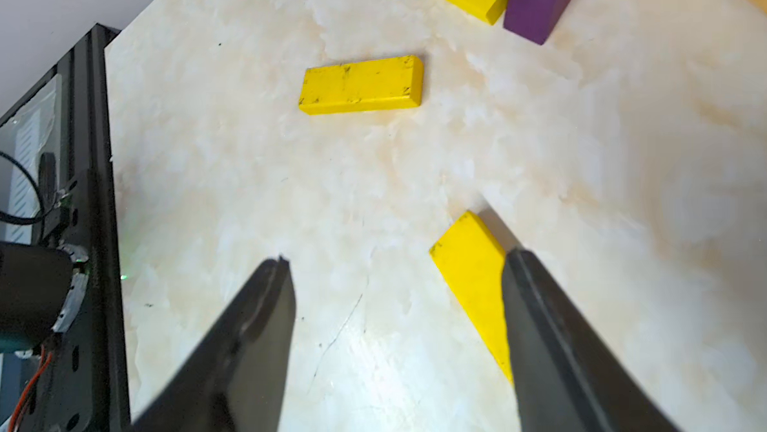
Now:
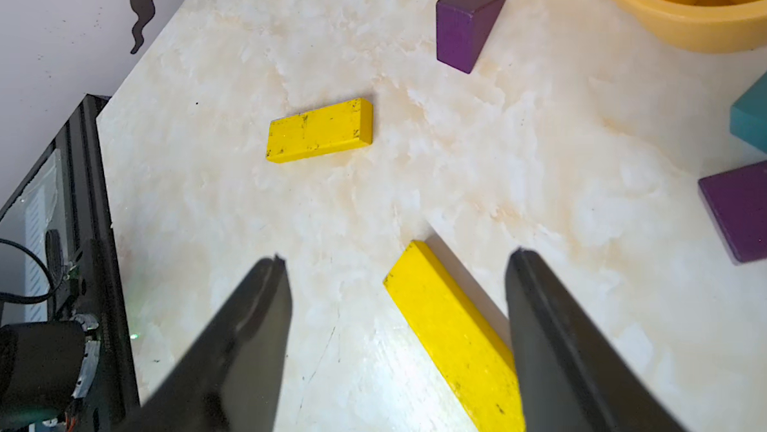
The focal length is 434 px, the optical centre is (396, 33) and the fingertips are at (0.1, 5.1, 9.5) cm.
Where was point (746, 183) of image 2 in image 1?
out of view
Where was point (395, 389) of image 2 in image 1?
[431, 370]
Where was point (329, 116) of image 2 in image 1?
[376, 70]
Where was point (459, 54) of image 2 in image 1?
[533, 20]
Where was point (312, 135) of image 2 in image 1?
[354, 87]
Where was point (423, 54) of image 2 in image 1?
[487, 19]
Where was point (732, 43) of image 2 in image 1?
out of view
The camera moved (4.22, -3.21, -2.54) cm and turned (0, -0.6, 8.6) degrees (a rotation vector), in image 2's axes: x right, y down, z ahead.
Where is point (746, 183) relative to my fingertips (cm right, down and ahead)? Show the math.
Same point in image 1: out of view, so can't triangulate
Estimated depth ≈ 16.9 cm
Right of the camera ≈ 13.6 cm
Down from the camera ≈ 5.5 cm
From the fingertips = (right, down, depth) − fingertips = (13.6, 5.5, 16.9) − (0.1, 5.1, 9.5) = (13.5, 0.4, 7.4) cm
If I closed now, would that point be between the fingertips? no
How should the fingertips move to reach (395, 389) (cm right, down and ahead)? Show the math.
Same point in image 1: (431, 370)
Lens distortion: small
With the camera's turn undone = (431, 370) rotated by (0, 0.6, -8.6) degrees = (486, 361)
Shift in x = 486 − 395 = 91 px
Pixels from centre = 486 − 396 = 90 px
Depth = (focal length × move right − pixels from centre × move ahead) ÷ shift = (434 × 4.22 − 90 × (-2.54)) ÷ 91 = (1831.48 − (-228.6)) ÷ 91 = 2060.08 ÷ 91 = 22.6 cm
Right of the camera ≈ -0.1 cm
Down from the camera ≈ 17.3 cm
From the fingertips = (right, down, depth) − fingertips = (-0.1, 17.3, 22.6) − (0.1, 5.1, 9.5) = (-0.2, 12.2, 13.1) cm
If I closed now, would that point be between the fingertips? no
